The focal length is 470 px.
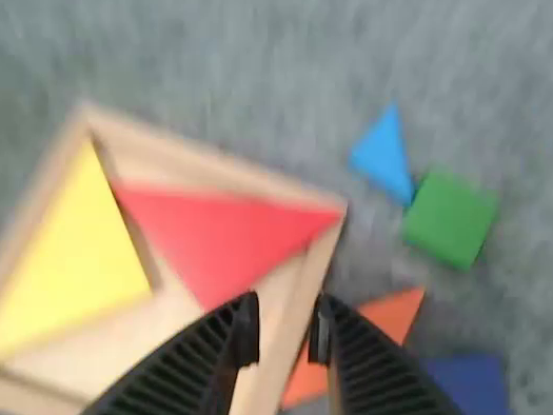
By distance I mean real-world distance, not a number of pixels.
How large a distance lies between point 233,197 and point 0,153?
0.307 feet

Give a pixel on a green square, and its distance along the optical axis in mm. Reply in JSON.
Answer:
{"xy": [452, 219], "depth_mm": 200}

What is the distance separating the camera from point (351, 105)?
0.22 meters

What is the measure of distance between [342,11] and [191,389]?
0.19m

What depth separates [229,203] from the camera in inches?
7.56

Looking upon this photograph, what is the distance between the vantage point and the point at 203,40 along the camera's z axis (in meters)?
0.22

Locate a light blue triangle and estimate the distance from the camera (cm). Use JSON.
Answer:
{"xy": [381, 156], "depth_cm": 20.4}

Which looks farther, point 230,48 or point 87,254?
point 230,48

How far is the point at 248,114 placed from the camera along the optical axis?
0.688 feet

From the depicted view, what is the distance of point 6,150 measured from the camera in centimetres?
19.5

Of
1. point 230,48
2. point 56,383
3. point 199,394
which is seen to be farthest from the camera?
point 230,48

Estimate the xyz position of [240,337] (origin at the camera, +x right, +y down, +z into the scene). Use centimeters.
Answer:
(-0.8, 3.0, 11.1)

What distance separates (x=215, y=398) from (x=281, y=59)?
163mm

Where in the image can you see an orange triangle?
(383, 318)

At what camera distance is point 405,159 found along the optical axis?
20.4 centimetres

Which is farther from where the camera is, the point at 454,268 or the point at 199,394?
the point at 454,268

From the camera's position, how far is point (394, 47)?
226mm

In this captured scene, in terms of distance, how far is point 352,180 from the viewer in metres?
0.21

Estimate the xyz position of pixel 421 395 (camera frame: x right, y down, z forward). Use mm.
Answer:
(28, 36, 88)

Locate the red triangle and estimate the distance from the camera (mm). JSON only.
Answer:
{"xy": [221, 235], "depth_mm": 189}

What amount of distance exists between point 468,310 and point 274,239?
3.52 inches
